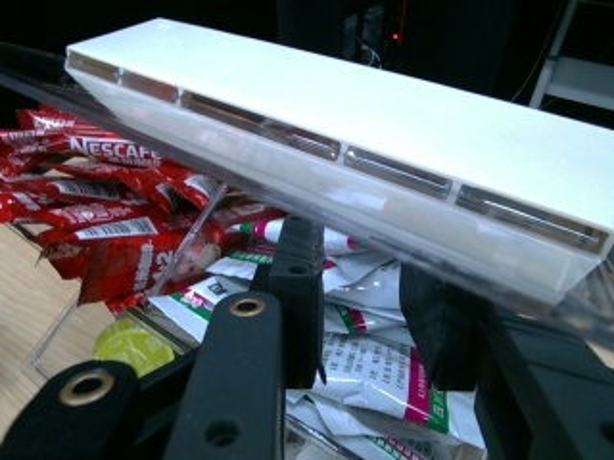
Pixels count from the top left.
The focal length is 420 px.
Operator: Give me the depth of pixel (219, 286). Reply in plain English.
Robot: Pixel (219, 286) lies at roughly 17.7 cm from the camera.
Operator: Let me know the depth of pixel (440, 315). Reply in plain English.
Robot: The distance from the camera to pixel (440, 315) is 7.6 cm.
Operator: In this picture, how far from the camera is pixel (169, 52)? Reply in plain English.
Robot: From where the picture was taken, pixel (169, 52) is about 21.7 cm away.
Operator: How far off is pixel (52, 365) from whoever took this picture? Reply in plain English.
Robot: Looking through the camera, pixel (52, 365) is about 27.9 cm away.
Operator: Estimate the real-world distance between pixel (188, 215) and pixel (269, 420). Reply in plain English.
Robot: distance from pixel (188, 215) to pixel (269, 420) is roughly 15.5 cm
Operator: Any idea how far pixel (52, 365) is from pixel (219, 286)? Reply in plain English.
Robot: The real-world distance between pixel (52, 365) and pixel (219, 286) is approximately 17.7 cm.
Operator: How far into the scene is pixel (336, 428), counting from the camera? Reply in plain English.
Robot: Seen from the camera, pixel (336, 428) lies at a depth of 12.6 cm.
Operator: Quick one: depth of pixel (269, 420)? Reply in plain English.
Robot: From the viewpoint of this photo, pixel (269, 420) is 5.0 cm away.
